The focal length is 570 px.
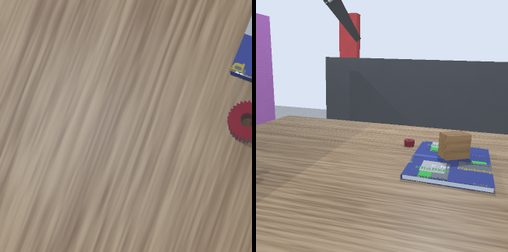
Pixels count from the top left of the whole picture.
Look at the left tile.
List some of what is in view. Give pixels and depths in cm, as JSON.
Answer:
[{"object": "gear", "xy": [250, 113], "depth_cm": 34.1}]

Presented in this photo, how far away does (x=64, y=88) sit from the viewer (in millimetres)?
384

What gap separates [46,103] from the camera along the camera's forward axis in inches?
15.14

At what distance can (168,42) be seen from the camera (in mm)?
376

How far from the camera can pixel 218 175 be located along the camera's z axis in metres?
0.350

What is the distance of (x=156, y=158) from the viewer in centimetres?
36.1

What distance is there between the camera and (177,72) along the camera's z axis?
370mm

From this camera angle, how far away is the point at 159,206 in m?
0.354
